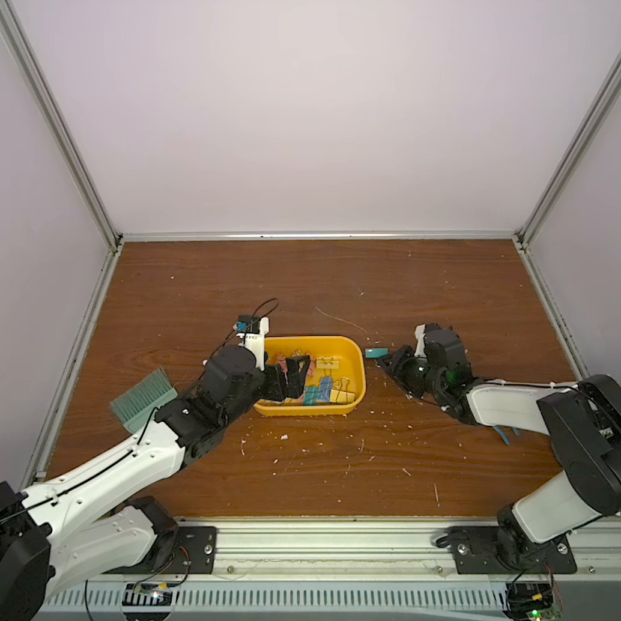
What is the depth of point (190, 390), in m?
0.643
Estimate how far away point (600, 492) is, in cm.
45.1
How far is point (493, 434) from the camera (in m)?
0.869
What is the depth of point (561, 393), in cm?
50.4
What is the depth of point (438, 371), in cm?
74.6
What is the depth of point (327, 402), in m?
0.911
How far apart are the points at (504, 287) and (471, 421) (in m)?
0.561
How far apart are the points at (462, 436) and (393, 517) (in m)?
0.218
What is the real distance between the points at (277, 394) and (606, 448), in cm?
44.0
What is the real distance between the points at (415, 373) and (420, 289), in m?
0.338
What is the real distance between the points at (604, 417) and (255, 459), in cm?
58.8
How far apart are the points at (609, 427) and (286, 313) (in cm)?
68.9
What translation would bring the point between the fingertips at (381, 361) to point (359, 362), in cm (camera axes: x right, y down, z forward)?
-5.4, -0.5, -3.7
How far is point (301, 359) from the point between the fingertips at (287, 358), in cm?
6.9
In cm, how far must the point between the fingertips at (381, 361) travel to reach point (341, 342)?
9.9
